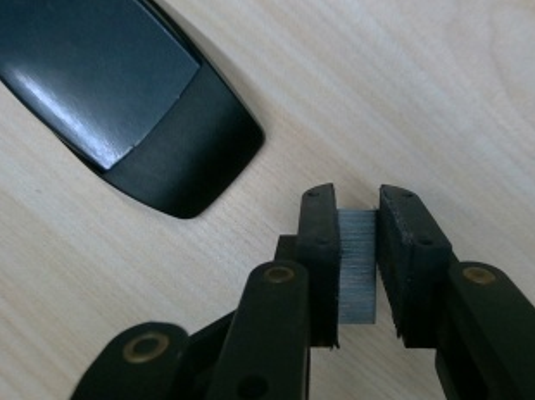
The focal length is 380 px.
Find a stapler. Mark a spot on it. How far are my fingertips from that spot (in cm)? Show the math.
Where the fingertips would meet: at (353, 221), depth ≈ 11.2 cm
Stapler: at (121, 90), depth ≈ 10.8 cm
Forward = object depth − fingertip depth = 10.8 − 11.2 = -0.4 cm
Right of the fingertips ≈ -6.8 cm
Down from the fingertips ≈ -3.8 cm
Straight-line distance = √(forward² + right² + down²) = √((-0.4)² + (-6.8)² + (-3.8)²) = 7.8 cm
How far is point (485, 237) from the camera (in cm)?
12.3
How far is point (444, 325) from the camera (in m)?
0.073
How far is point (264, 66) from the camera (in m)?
0.123
